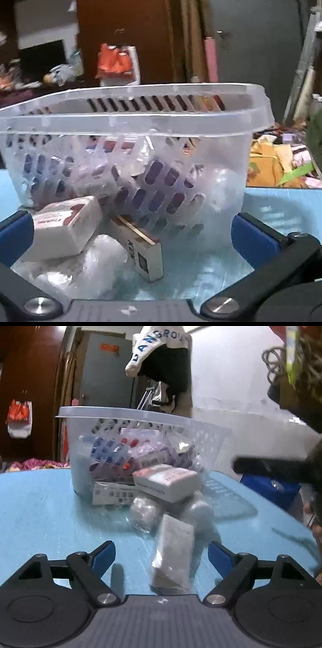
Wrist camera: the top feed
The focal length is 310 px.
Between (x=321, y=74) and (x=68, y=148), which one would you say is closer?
(x=68, y=148)

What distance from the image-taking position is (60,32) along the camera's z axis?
9.719ft

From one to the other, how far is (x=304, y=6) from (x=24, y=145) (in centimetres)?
274.4

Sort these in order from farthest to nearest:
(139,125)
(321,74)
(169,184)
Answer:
(321,74), (169,184), (139,125)

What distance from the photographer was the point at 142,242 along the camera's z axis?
0.795 feet

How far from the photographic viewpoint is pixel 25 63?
2997 mm

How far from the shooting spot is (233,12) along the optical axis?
7.846 ft

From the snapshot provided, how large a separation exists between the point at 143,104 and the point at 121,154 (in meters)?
0.18

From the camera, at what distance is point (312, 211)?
1.043ft

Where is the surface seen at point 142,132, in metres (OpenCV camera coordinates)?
(-0.013, -0.021, 0.224)

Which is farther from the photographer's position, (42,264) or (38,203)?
(38,203)

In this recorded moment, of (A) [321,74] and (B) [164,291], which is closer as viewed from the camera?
(B) [164,291]

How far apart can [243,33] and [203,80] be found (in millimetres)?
550

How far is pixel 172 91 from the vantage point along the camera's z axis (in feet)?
1.30

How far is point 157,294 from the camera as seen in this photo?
0.23 metres

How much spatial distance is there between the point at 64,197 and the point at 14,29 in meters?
3.58

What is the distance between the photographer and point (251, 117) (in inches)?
8.37

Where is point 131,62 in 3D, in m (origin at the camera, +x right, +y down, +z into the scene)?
(-0.231, -0.781, 2.373)

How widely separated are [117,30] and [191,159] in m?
2.42

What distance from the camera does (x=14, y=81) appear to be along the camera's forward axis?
9.757 feet

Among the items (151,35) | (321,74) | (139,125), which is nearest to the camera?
(139,125)

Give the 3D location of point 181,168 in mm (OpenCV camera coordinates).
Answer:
(16, 6, 243)

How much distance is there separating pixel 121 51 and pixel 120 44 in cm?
8.2
